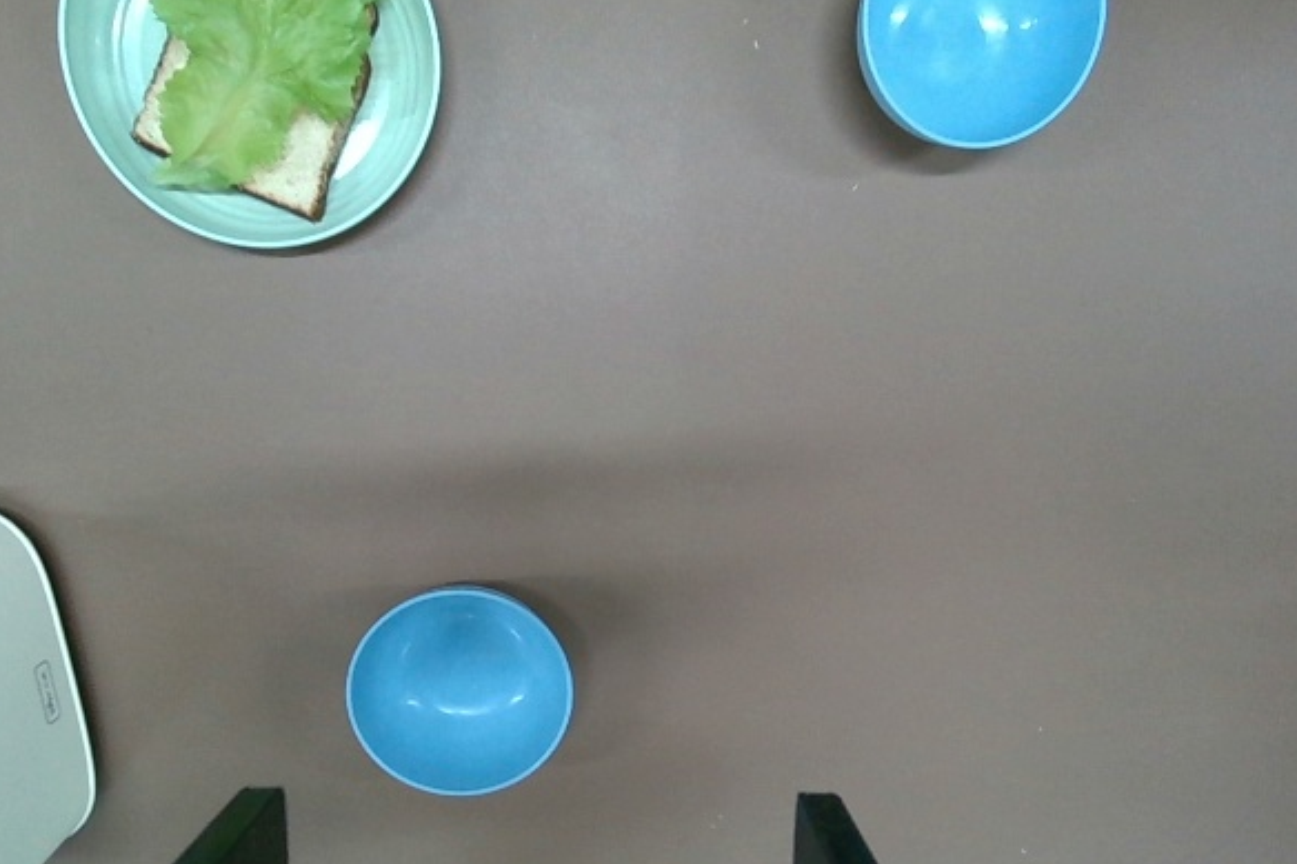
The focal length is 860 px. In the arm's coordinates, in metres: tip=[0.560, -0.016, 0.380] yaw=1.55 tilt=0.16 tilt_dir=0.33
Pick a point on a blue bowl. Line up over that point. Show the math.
Blue bowl: at (456, 680)
Spot straight below the gripper: (547, 437)
Error right in the picture ≈ -0.064 m
Error up in the picture ≈ -0.156 m
Picture right, in the arm's axes = (cos(yaw), sin(yaw)) = (cos(1.55), sin(1.55)) = (0.021, 1.000)
Picture up, in the arm's axes = (-sin(yaw), cos(yaw)) = (-1.000, 0.021)
Move = error right · picture right + error up · picture up = -0.064 · (0.021, 1.000) + (-0.156) · (-1.000, 0.021) = (0.155, -0.067) m
Goal = tip + move = (0.560, -0.016) + (0.155, -0.067) = (0.715, -0.083) m
Distance to move = √(0.155² + (-0.067)²) = 0.169 m
Lined up already (within 0.02 m)? 0.169 ≥ 0.02, so no
